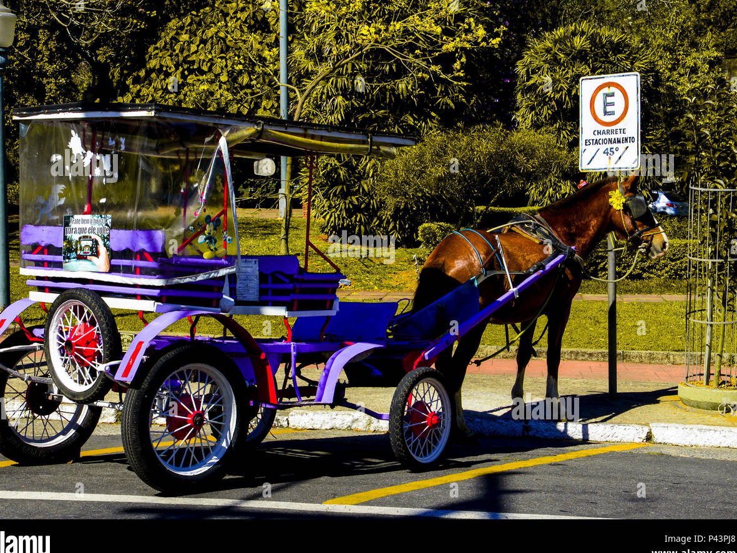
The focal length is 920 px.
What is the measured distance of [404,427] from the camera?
6.76 m

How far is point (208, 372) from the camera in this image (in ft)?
20.3

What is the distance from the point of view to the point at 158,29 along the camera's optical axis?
28743 millimetres

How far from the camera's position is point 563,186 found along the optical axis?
22.8 m

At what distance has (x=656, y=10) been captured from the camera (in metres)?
42.3

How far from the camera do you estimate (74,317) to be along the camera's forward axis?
21.4 feet

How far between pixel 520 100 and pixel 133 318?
1563cm

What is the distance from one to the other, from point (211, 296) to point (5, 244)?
5.80 metres

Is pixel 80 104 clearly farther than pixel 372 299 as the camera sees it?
No

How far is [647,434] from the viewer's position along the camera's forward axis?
8.36m

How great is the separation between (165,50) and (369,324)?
63.8 ft

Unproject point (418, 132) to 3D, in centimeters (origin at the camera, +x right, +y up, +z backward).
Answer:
(125, 362, -2301)

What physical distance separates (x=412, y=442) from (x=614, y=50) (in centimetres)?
2079

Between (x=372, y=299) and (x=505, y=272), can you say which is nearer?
(x=505, y=272)

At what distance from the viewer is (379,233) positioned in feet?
75.8

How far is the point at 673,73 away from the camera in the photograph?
2823cm

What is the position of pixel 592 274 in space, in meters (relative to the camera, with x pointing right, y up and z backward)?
(4.91, 0.03, -20.15)

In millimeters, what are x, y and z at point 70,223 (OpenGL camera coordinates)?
(-2126, 381, -6538)

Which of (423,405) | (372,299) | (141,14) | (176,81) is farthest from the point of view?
(141,14)

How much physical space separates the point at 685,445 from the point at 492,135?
39.4 ft

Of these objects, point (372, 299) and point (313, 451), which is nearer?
point (313, 451)

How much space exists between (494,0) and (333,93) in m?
9.33

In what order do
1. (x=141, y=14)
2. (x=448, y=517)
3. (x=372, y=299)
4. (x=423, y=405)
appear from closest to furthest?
(x=448, y=517) < (x=423, y=405) < (x=372, y=299) < (x=141, y=14)
